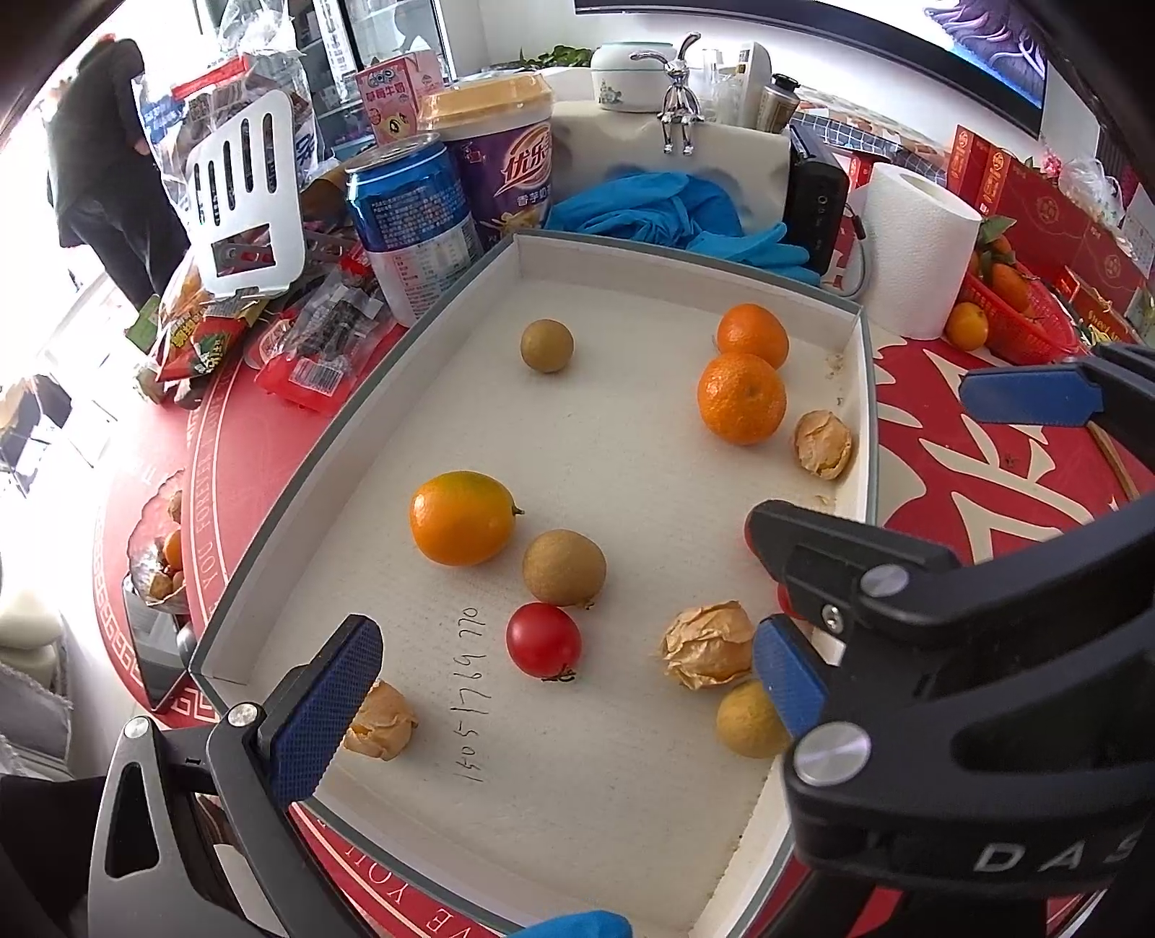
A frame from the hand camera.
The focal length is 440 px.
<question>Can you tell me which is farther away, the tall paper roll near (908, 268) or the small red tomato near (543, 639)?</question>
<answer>the tall paper roll</answer>
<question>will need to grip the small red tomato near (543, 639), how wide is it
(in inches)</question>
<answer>~0.9 in</answer>
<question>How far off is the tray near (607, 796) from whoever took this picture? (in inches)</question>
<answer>~4.6 in</answer>
